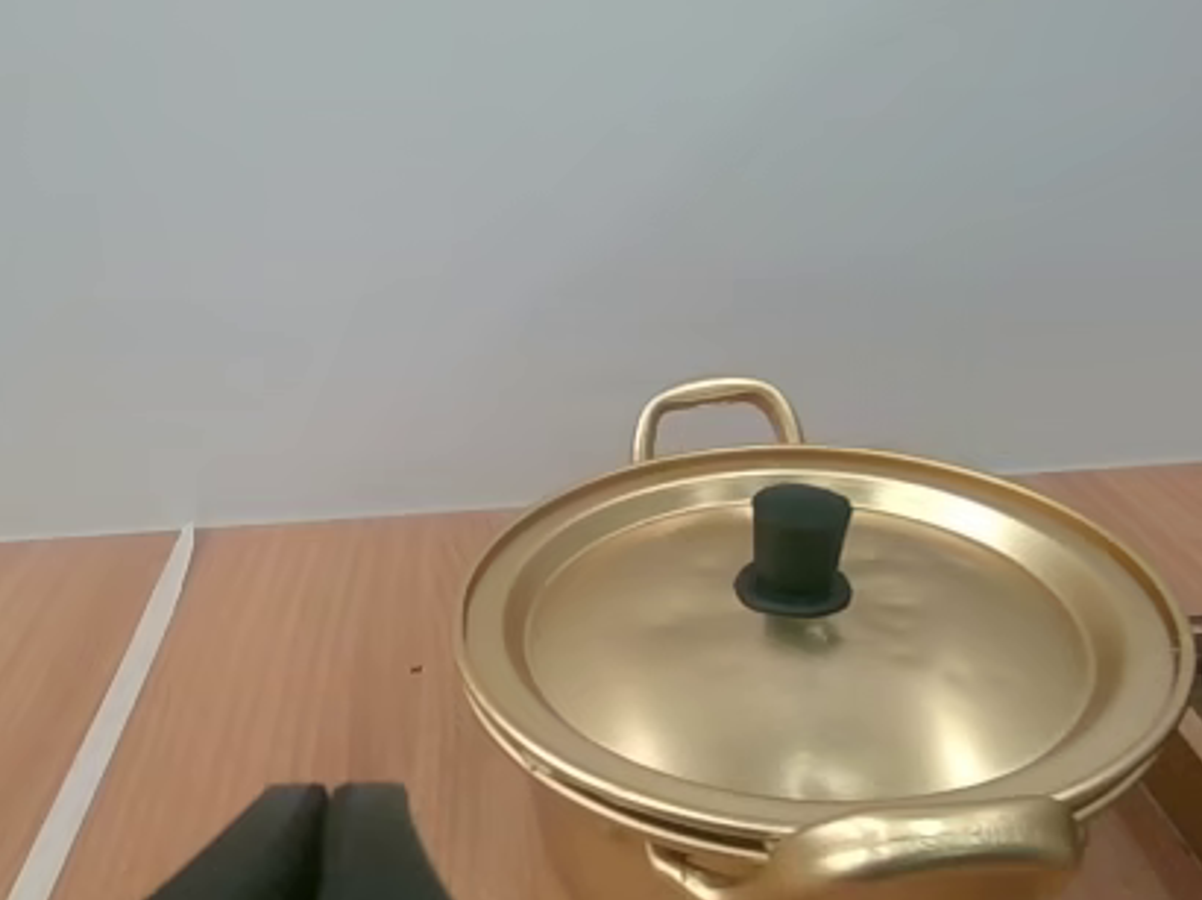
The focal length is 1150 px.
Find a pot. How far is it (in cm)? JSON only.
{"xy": [819, 699], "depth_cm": 24.9}
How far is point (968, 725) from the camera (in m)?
0.239
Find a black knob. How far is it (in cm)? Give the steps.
Location: (798, 523)
Edge pixels: (794, 485), (794, 617)
Size in the image = 617 - 485 = 132 px
Actual size: about 3.2 cm
Depth = focal length * actual size / size in the image = 1150 * 3.2 / 132 = 27.9 cm
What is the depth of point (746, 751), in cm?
24.2
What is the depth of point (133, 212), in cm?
43.9
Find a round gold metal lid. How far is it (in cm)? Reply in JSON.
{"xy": [1009, 661], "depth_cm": 25.6}
